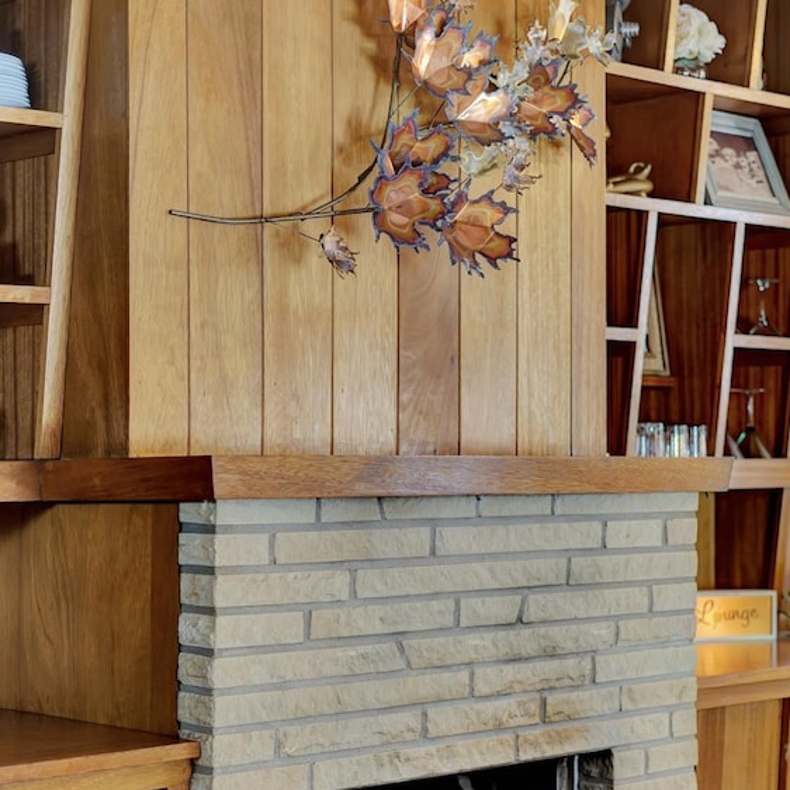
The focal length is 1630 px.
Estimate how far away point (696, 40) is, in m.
4.03
